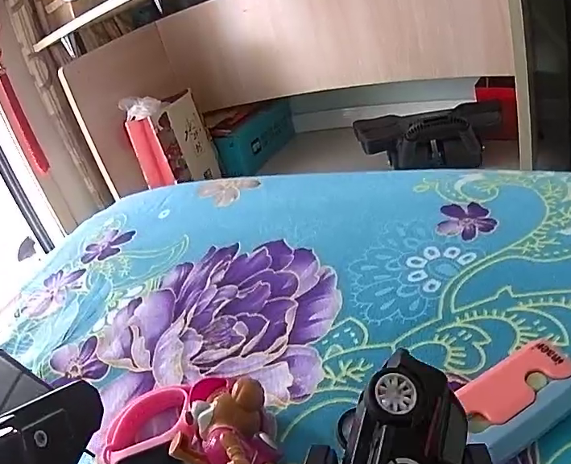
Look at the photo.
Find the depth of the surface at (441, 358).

0.249 m

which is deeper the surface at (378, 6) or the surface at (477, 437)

the surface at (378, 6)

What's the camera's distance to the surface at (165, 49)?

1.692 m

